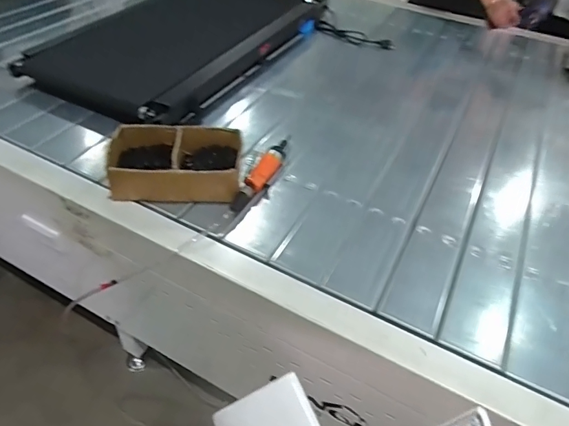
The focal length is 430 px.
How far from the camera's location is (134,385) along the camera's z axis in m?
1.371

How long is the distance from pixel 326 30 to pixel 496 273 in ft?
3.812

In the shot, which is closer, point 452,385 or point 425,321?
point 452,385

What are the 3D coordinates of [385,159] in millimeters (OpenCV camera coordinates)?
(247, -130, 1061)

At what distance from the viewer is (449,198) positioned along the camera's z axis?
3.148ft

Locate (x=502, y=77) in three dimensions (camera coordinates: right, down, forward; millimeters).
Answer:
(753, -468, 1516)

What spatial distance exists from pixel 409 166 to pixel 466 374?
1.728 ft

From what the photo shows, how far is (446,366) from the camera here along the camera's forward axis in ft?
2.161

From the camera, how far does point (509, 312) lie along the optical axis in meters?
0.751

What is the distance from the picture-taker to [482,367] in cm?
64.8

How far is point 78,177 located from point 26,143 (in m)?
0.251

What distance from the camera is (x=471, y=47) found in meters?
1.663

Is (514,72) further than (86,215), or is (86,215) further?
(514,72)

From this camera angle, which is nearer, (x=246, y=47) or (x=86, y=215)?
(x=86, y=215)

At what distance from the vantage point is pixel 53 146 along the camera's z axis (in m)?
1.051

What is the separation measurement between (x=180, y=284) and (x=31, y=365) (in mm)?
792

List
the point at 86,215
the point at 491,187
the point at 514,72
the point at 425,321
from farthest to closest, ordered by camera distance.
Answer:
the point at 514,72
the point at 491,187
the point at 86,215
the point at 425,321

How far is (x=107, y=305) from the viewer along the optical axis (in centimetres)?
114.4

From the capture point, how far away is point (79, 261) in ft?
3.345

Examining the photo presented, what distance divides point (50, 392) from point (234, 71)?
1117 millimetres

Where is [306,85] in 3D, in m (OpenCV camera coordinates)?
(0.069, -0.396, 1.338)

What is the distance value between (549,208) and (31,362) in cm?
147.5

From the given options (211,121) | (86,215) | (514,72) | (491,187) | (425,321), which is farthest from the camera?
(514,72)
